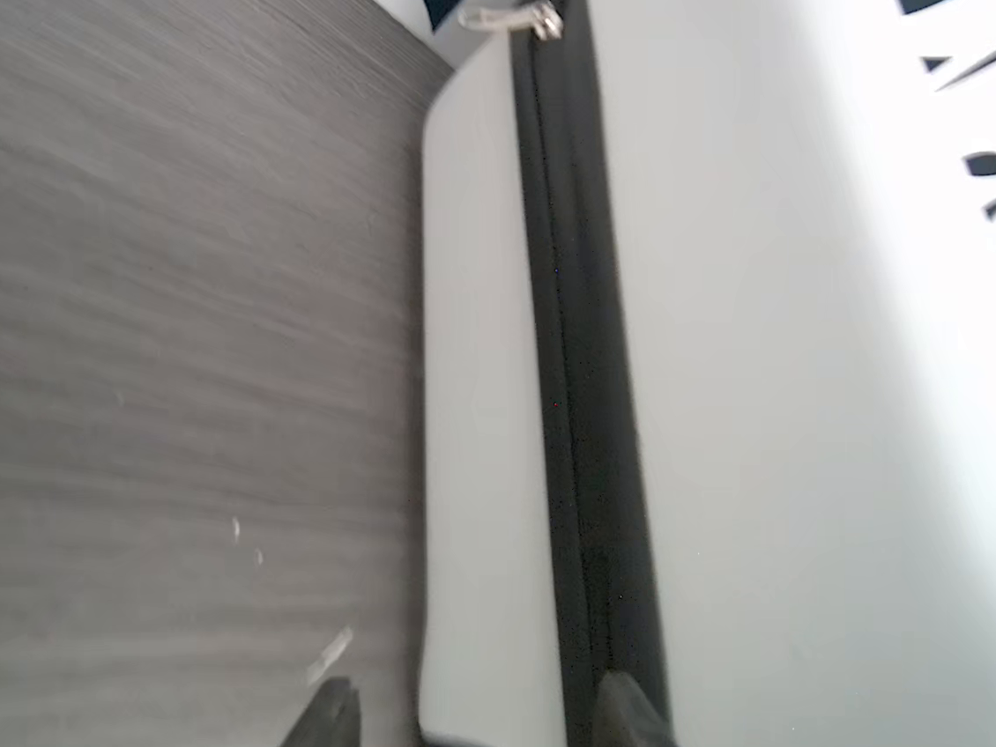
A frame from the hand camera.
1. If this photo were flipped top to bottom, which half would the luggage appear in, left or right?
Right.
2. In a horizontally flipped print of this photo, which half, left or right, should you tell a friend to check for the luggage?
Left.
